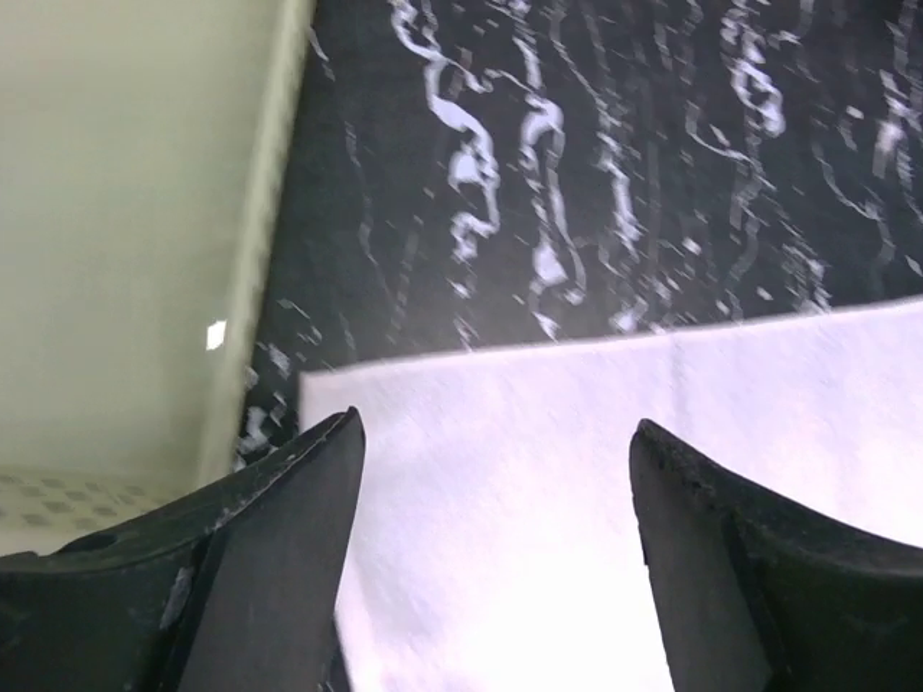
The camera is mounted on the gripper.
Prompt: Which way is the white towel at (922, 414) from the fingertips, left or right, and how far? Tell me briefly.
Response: Estimate: 24.0 centimetres right.

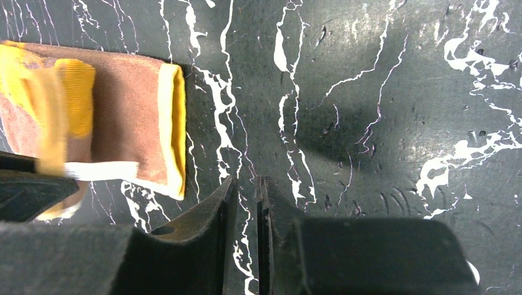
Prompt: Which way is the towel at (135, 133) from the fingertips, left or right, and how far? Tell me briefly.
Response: Estimate: 10.9 centimetres left.

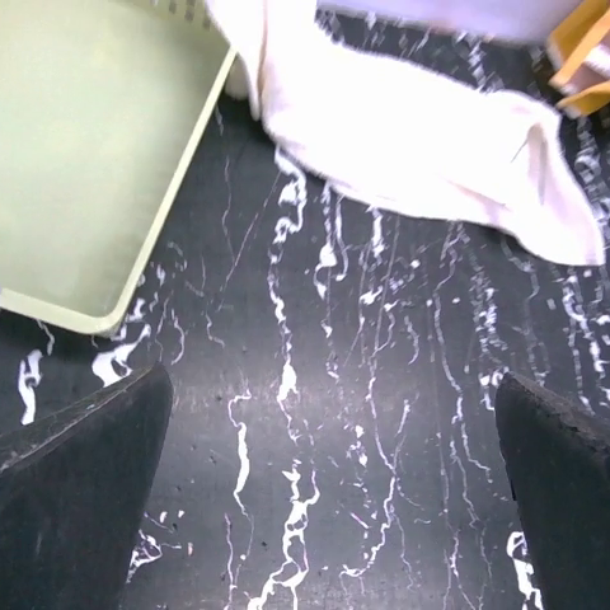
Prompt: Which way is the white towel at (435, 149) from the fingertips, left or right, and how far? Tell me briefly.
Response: Estimate: 8.9 centimetres right.

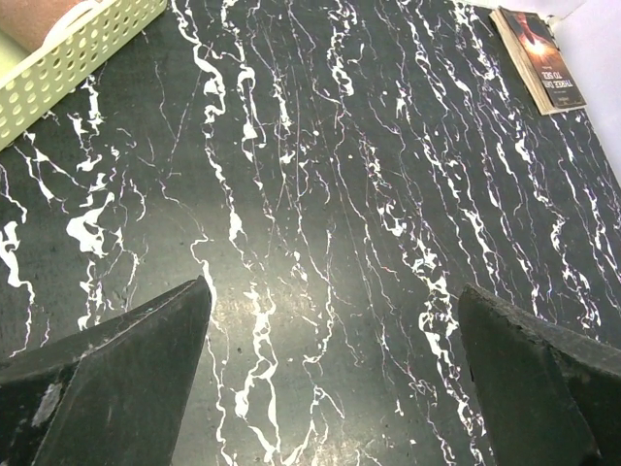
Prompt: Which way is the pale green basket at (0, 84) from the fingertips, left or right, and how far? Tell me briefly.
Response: Estimate: 22.2 centimetres left.

